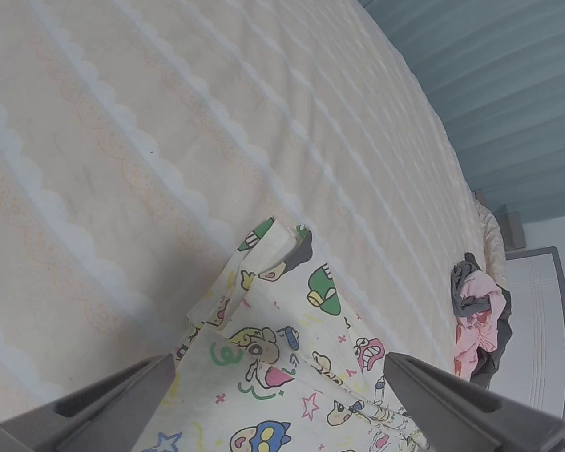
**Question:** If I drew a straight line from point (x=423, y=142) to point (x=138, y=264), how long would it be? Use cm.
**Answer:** About 73.5 cm.

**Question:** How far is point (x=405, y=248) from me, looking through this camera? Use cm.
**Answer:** About 35.2 cm.

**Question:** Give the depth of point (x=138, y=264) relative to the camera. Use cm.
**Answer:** About 12.8 cm.

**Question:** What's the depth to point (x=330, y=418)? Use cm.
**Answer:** About 17.3 cm.

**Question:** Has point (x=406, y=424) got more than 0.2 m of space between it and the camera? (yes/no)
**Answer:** Yes.

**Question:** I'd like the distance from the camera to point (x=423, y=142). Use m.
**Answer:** About 0.596 m.

